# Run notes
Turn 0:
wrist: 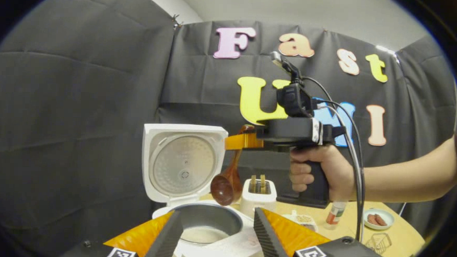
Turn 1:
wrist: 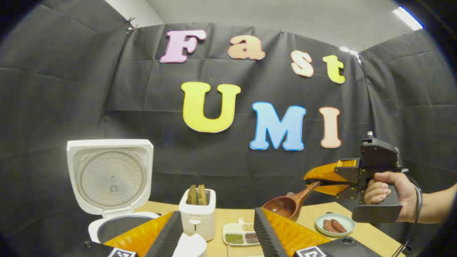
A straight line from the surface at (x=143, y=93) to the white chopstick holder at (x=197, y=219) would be 866 millimetres long.
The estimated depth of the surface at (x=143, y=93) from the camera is 933 millimetres.
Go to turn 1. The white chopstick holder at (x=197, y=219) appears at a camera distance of 494 millimetres.
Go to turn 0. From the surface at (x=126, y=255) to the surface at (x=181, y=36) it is 1450 millimetres.
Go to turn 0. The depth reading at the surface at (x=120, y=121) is 769 millimetres.
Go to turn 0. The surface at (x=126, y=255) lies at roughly 48 millimetres from the camera.
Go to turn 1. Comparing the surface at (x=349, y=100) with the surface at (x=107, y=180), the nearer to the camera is the surface at (x=107, y=180).
